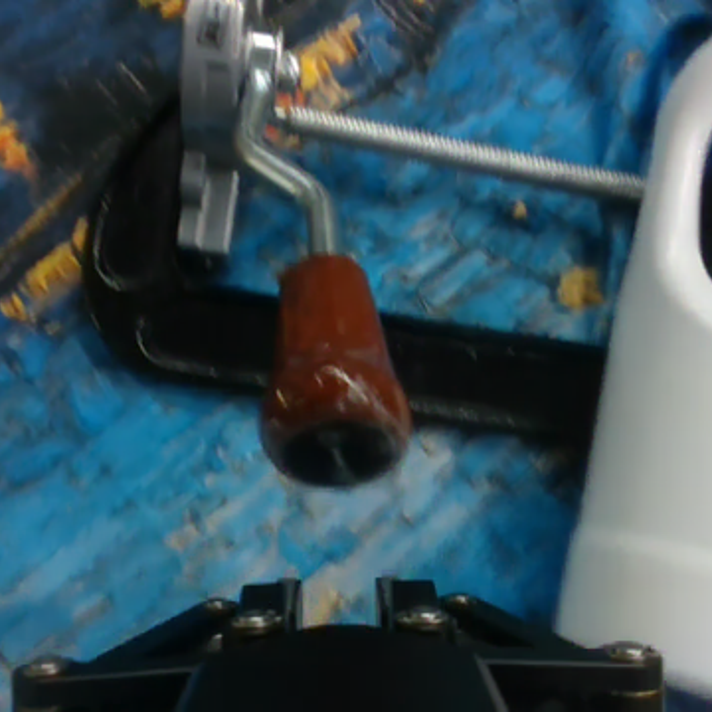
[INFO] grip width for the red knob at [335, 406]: 3 centimetres
